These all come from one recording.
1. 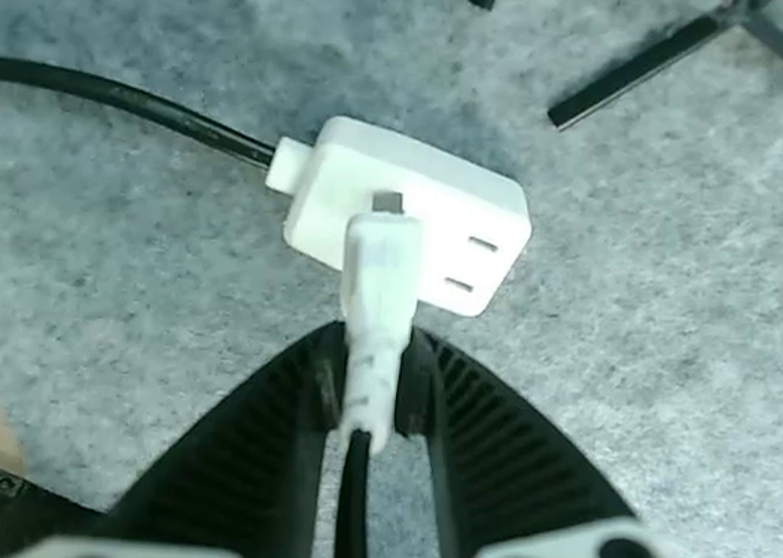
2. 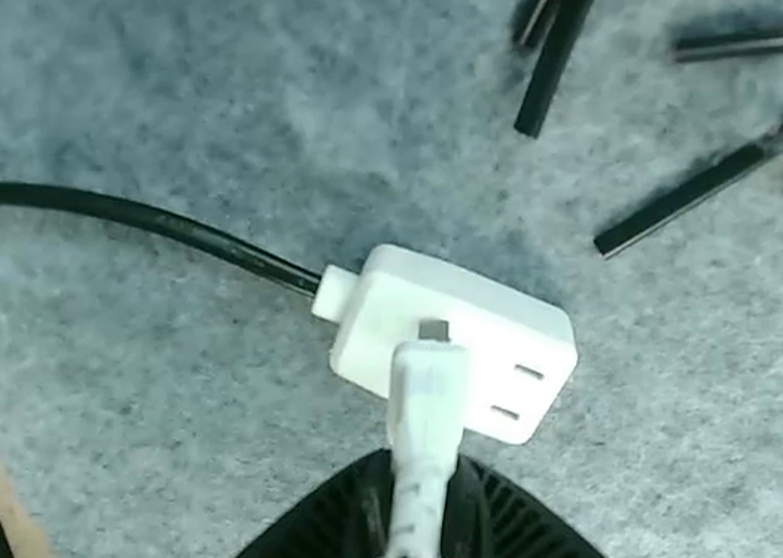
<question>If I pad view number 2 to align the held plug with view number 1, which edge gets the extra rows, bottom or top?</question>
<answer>bottom</answer>
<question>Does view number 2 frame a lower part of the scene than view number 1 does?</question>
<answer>no</answer>
